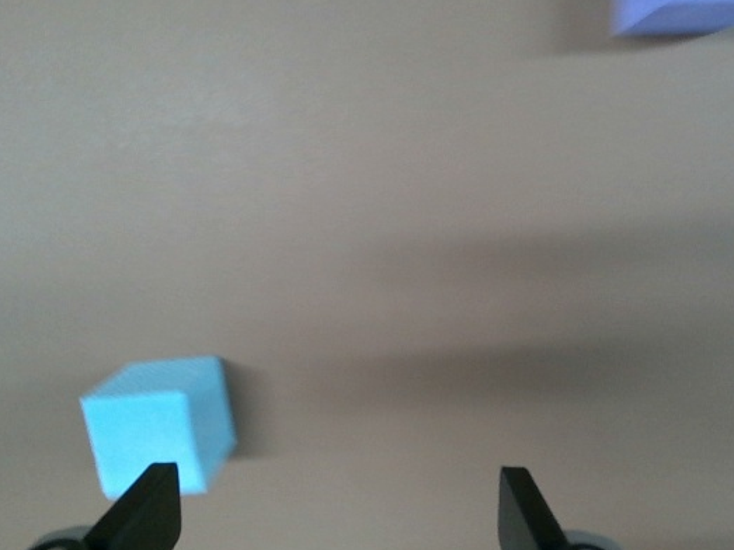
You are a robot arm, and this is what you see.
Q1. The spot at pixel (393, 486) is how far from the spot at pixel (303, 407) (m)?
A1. 0.081 m

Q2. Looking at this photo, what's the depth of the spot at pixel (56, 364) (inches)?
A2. 14.2 in

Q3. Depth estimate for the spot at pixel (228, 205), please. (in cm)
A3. 33.3 cm

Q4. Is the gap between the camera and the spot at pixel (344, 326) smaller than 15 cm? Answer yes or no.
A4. No

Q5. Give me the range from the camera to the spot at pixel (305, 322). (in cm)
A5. 34.4 cm

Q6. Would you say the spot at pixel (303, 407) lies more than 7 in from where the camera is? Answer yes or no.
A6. Yes

